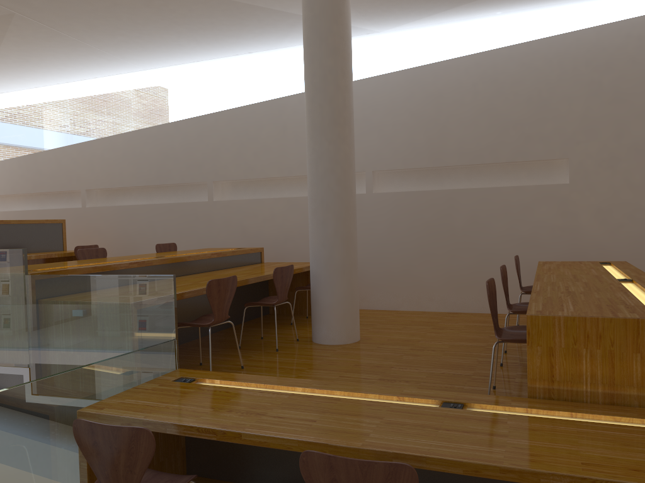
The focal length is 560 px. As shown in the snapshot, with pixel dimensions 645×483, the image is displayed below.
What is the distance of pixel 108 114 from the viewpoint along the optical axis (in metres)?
8.15

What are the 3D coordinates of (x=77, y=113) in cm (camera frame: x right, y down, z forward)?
(-367, -192, 837)

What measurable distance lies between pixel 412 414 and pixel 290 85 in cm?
546

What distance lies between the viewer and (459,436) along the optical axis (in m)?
2.10

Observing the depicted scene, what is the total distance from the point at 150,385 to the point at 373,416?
4.09 feet

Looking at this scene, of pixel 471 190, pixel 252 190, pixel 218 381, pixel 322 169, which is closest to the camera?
pixel 218 381

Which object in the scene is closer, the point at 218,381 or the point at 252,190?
the point at 218,381

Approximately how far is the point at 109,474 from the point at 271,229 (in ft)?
16.6

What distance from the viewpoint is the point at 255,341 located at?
5.01 metres

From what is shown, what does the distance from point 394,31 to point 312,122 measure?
2.36m

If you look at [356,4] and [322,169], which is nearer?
[322,169]

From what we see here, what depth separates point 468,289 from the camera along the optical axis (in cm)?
620

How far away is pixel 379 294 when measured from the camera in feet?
21.6

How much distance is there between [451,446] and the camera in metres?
2.01

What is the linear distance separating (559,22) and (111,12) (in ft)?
15.5

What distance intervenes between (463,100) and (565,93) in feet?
3.37

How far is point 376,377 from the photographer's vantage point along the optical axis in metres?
3.76

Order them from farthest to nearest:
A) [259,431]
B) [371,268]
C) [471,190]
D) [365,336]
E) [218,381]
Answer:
1. [371,268]
2. [471,190]
3. [365,336]
4. [218,381]
5. [259,431]

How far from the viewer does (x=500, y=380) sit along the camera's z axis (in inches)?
141

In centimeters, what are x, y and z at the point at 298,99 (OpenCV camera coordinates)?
(-29, -175, 687)

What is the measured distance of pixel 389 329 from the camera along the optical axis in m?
5.41

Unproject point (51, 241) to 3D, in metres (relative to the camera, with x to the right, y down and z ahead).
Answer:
(-3.49, 0.00, 7.20)

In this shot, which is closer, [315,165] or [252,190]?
[315,165]
